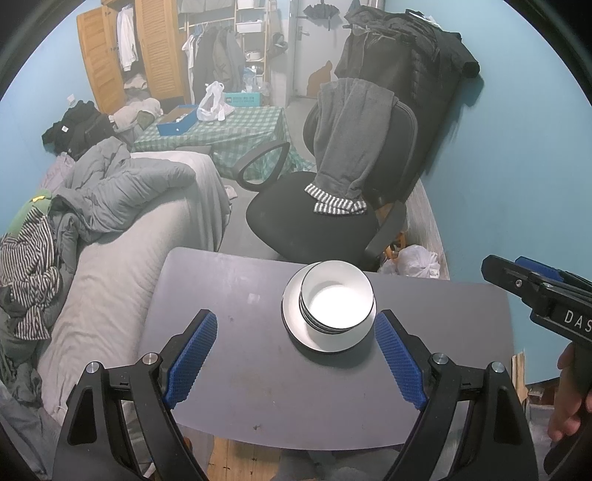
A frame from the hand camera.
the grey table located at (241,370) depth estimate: 36.9 cm.
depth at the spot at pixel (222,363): 37.2 cm.
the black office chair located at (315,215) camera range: 84.8 cm.
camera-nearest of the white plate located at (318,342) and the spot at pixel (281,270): The white plate located at (318,342).
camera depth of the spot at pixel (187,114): 128.2 cm.
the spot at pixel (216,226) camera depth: 123.3 cm.
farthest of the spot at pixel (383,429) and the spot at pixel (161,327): The spot at pixel (161,327).
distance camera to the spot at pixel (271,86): 192.4 cm.
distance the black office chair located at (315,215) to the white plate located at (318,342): 56.9 cm.
